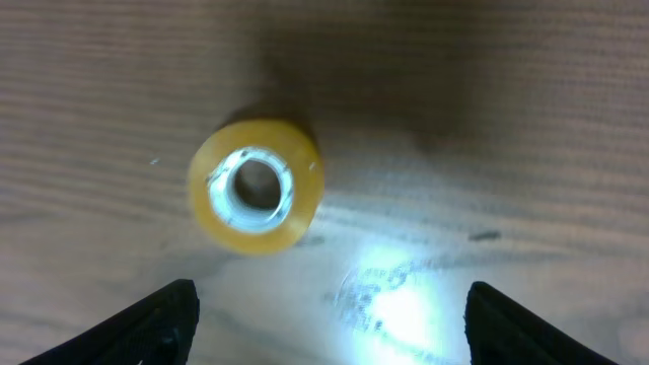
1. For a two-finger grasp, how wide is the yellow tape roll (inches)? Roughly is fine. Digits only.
2
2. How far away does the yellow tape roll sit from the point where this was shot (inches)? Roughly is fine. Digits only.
5
